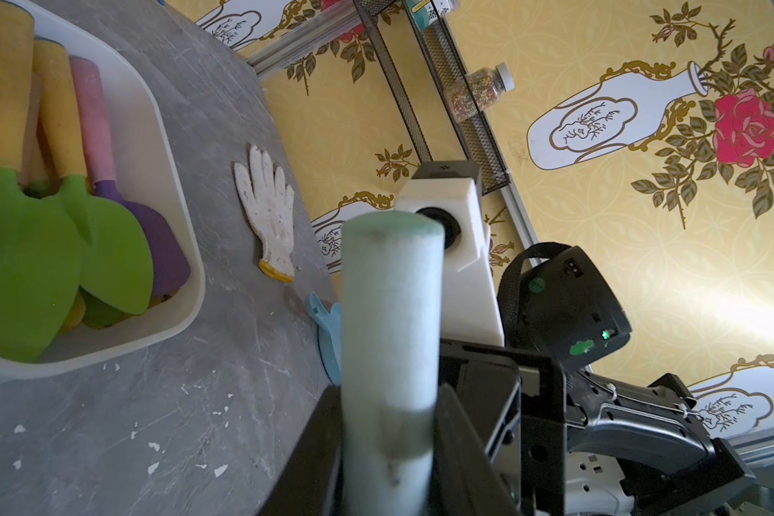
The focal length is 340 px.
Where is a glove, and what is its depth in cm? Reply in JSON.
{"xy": [264, 190], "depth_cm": 57.6}
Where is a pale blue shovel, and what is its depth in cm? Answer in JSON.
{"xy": [329, 318], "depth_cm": 57.4}
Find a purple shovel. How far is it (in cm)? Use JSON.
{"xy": [171, 269], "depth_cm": 28.5}
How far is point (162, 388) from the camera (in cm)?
29.8
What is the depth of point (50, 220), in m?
0.225
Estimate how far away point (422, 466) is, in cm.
7.4
